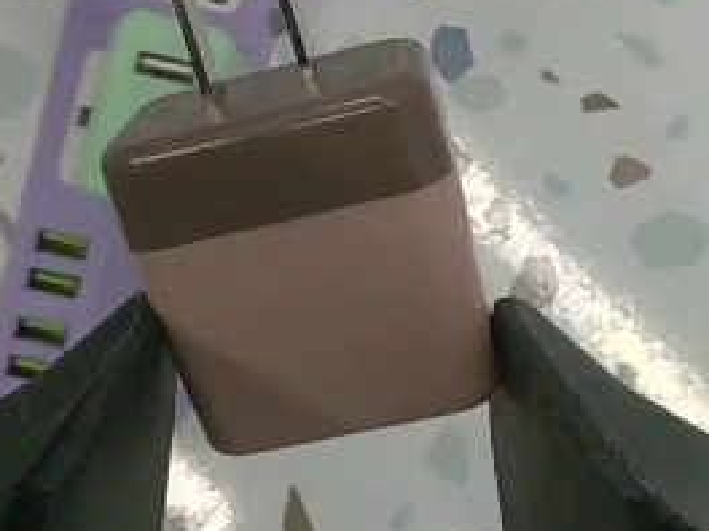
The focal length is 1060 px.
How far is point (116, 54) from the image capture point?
8.31 inches

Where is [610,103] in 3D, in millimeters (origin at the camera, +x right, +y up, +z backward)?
(70, 45, -288)

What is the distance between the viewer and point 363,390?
13.3 centimetres

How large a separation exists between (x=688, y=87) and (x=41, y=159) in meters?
0.17

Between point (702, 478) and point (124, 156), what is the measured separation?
7.3 centimetres

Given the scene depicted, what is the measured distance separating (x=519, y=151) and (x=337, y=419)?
0.17 metres

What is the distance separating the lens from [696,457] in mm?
90

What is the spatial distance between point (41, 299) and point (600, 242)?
14.7cm

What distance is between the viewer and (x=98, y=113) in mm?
211

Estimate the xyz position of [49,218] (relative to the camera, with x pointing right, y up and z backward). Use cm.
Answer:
(-7.4, 1.2, -25.6)

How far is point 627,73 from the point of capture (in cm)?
28.8

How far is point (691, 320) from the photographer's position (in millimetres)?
291

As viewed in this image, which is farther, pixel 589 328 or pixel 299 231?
pixel 589 328

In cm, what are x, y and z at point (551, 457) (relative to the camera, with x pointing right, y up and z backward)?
(1.9, -1.9, -10.4)

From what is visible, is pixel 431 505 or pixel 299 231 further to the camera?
pixel 431 505

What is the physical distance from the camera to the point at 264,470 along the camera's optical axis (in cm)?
29.0

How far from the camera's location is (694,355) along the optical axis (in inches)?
11.46

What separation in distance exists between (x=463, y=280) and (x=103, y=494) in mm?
50

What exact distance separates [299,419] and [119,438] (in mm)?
33

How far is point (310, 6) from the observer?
0.28 meters
